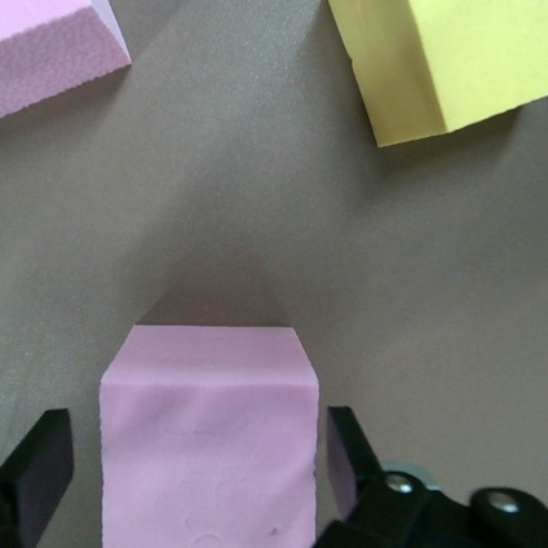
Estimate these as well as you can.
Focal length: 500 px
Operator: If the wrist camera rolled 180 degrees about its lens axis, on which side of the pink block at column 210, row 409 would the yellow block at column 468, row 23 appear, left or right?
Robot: left
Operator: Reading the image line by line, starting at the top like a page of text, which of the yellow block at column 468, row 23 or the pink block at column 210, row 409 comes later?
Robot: the pink block
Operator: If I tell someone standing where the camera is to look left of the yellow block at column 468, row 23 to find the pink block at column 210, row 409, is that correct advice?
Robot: yes
